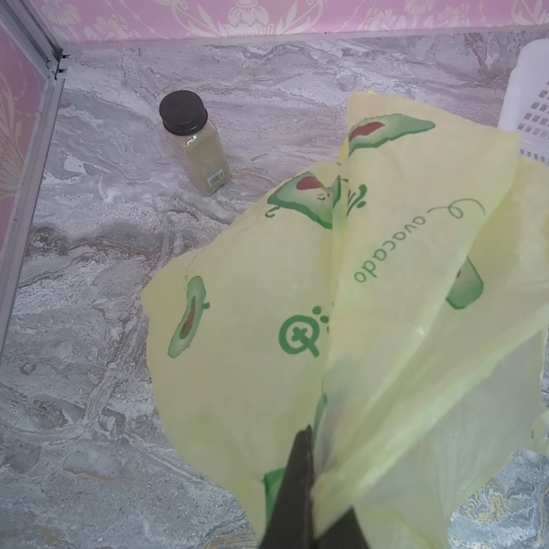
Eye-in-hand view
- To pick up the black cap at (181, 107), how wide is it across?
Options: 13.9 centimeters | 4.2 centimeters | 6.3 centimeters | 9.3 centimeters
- 4.2 centimeters
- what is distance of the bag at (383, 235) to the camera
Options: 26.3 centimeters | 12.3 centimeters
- 12.3 centimeters
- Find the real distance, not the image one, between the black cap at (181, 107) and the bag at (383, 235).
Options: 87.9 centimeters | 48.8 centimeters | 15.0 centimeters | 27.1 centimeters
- 27.1 centimeters
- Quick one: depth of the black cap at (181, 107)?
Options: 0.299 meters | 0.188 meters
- 0.299 meters
